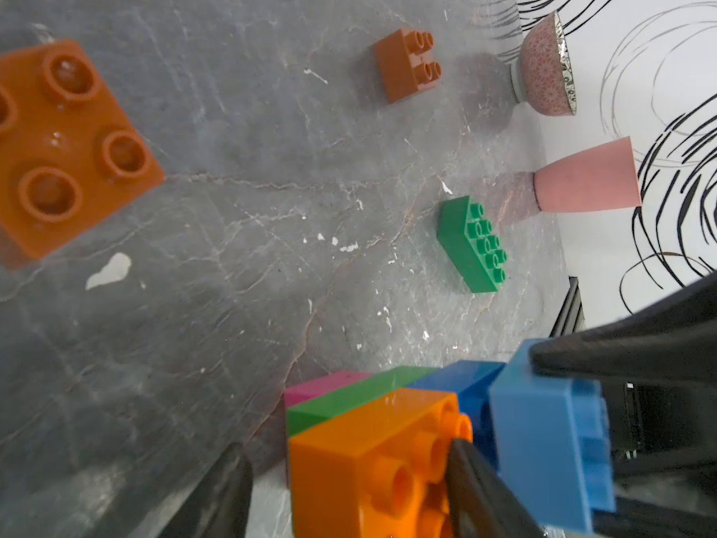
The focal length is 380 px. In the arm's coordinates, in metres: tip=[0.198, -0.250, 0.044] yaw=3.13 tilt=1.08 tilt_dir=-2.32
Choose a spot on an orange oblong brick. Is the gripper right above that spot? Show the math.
Orange oblong brick: at (370, 458)
Spot straight below the gripper: (345, 452)
Gap right in the picture ≈ -0.016 m (measured parallel to the ground, though from here the point appears right of the landing spot)
Gap up in the picture ≈ 0.005 m
Picture right, in the arm's axes = (cos(yaw), sin(yaw)) = (cos(3.13), sin(3.13)) = (-1.000, 0.012)
Picture up, in the arm's axes = (-sin(yaw), cos(yaw)) = (-0.012, -1.000)
Move = gap right · picture right + gap up · picture up = -0.016 · (-1.000, 0.012) + 0.005 · (-0.012, -1.000) = (0.016, -0.005) m
Target = tip + move = (0.198, -0.250) + (0.016, -0.005) = (0.214, -0.255) m
Length of the move = √(0.016² + (-0.005)²) = 0.017 m
Lined up (within 0.02 m)? 0.017 < 0.02, so yes
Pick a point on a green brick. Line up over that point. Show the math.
Green brick: at (467, 238)
Spot straight below the gripper: (345, 452)
Gap right in the picture ≈ 0.146 m
Gap up in the picture ≈ 0.083 m
Picture right, in the arm's axes = (cos(yaw), sin(yaw)) = (cos(3.13), sin(3.13)) = (-1.000, 0.012)
Picture up, in the arm's axes = (-sin(yaw), cos(yaw)) = (-0.012, -1.000)
Move = gap right · picture right + gap up · picture up = 0.146 · (-1.000, 0.012) + 0.083 · (-0.012, -1.000) = (-0.147, -0.081) m
Target = tip + move = (0.198, -0.250) + (-0.147, -0.081) = (0.051, -0.331) m
Length of the move = √((-0.147)² + (-0.081)²) = 0.168 m
Lined up already (within 0.02 m)? 0.168 ≥ 0.02, so no
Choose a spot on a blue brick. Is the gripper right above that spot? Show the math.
Blue brick: at (549, 419)
Spot straight below the gripper: (345, 452)
Gap right in the picture ≈ 0.028 m
Gap up in the picture ≈ 0.008 m
Picture right, in the arm's axes = (cos(yaw), sin(yaw)) = (cos(3.13), sin(3.13)) = (-1.000, 0.012)
Picture up, in the arm's axes = (-sin(yaw), cos(yaw)) = (-0.012, -1.000)
Move = gap right · picture right + gap up · picture up = 0.028 · (-1.000, 0.012) + 0.008 · (-0.012, -1.000) = (-0.028, -0.008) m
Target = tip + move = (0.198, -0.250) + (-0.028, -0.008) = (0.170, -0.258) m
Length of the move = √((-0.028)² + (-0.008)²) = 0.029 m
Lined up (within 0.02 m)? 0.029 ≥ 0.02, so no
